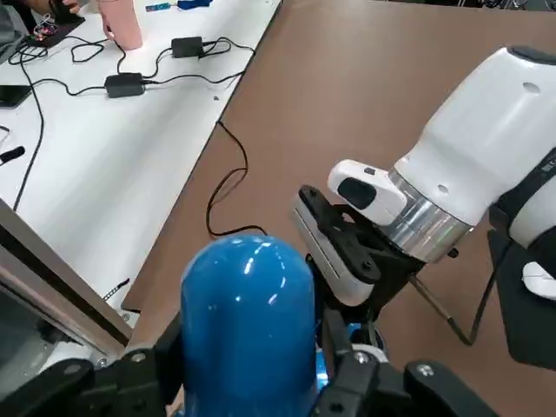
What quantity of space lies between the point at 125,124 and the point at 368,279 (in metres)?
0.709

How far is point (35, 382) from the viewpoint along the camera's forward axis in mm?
93

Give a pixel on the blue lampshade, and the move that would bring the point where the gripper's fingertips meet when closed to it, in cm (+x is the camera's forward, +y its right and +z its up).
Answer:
[247, 304], offset (-4.8, -0.2, 2.1)

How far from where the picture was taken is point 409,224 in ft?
0.927

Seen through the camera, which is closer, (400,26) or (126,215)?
(126,215)

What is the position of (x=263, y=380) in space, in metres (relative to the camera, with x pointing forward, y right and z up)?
(0.110, -0.005, -0.055)

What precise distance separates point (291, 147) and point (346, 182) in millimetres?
399

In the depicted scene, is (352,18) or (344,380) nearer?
(344,380)

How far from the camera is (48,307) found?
308 mm

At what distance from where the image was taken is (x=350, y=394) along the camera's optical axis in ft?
0.261

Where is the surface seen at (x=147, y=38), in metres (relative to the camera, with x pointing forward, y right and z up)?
(1.045, -0.414, 0.546)

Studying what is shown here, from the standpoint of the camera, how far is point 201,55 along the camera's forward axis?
0.954 m

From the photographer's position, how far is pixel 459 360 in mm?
417

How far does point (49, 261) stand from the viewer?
292mm

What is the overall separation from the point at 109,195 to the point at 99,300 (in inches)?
12.03

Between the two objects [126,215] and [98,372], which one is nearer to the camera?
[98,372]

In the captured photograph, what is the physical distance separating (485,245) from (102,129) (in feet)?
2.592

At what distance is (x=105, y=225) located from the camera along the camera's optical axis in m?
0.576
